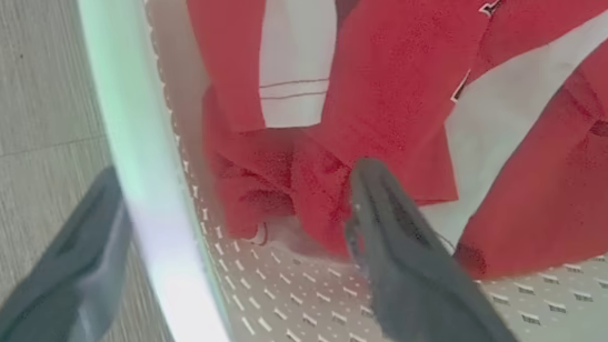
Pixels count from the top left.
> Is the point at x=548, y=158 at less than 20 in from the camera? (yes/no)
Yes
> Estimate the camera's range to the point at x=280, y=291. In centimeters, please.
Looks like 22.9 cm.
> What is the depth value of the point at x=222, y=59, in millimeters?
Depth: 220 mm.
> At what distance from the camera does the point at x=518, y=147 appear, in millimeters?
237 mm.
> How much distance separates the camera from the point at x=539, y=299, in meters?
Maybe 0.227 m.
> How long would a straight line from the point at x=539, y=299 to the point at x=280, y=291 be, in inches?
Around 4.0 in.
